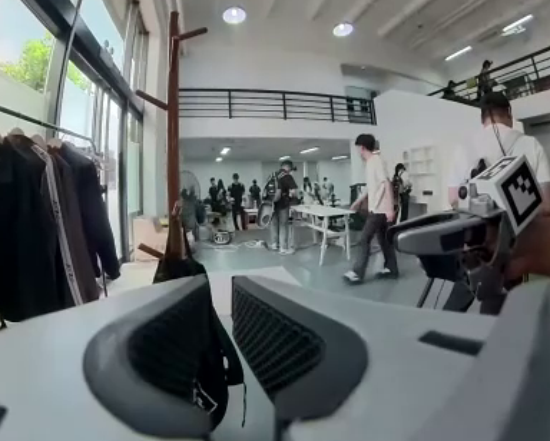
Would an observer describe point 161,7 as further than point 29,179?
Yes

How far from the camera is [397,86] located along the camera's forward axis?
18.902 feet

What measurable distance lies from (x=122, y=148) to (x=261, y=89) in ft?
12.42

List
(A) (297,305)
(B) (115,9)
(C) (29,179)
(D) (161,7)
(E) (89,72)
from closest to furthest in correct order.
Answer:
(A) (297,305), (C) (29,179), (E) (89,72), (B) (115,9), (D) (161,7)

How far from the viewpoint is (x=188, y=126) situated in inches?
178.10

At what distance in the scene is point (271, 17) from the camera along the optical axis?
4.34m

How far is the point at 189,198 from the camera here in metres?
3.79

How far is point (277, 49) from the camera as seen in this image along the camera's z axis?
4.61 metres

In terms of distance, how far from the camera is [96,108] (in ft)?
5.13

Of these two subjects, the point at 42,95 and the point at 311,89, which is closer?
the point at 42,95

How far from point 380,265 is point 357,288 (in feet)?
2.71

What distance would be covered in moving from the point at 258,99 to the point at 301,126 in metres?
1.29

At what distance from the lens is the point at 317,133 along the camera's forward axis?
17.654 ft

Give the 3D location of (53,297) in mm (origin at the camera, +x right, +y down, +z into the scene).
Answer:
(-746, 329, 519)

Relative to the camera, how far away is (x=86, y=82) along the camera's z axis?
51.47 inches

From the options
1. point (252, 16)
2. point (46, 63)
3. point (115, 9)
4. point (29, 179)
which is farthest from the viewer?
point (252, 16)

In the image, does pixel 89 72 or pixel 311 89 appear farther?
pixel 311 89

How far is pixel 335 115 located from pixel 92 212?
5985mm

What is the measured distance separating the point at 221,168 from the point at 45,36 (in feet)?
16.50

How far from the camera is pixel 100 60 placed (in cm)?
134.5

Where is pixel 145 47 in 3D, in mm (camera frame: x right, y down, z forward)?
(-2503, -3518, 2965)

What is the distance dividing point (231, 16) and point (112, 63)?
3.26 m

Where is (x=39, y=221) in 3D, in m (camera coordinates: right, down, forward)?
(-0.772, 0.050, 0.464)
